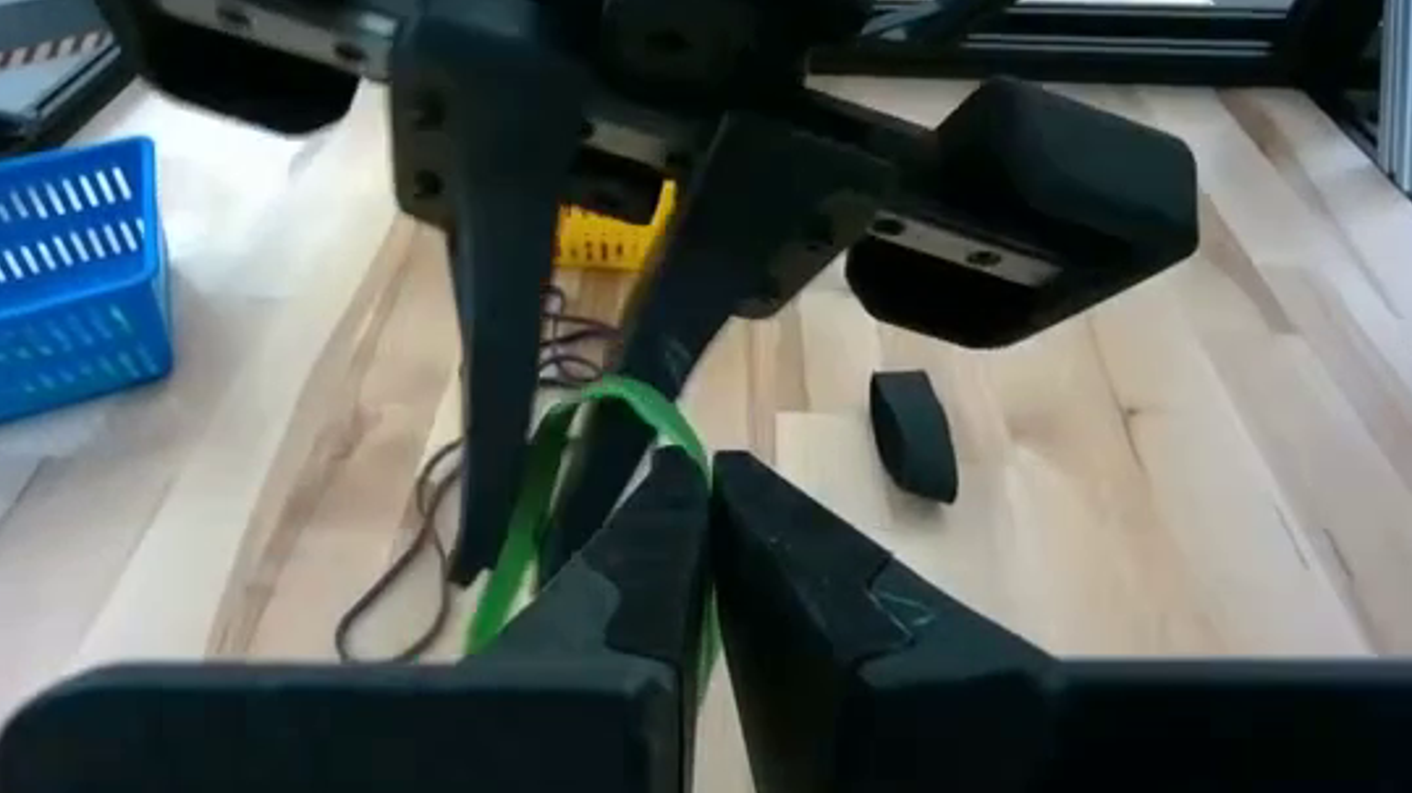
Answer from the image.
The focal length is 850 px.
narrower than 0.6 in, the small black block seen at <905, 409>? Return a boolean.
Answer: false
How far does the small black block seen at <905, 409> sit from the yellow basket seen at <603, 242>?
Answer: around 5.8 in
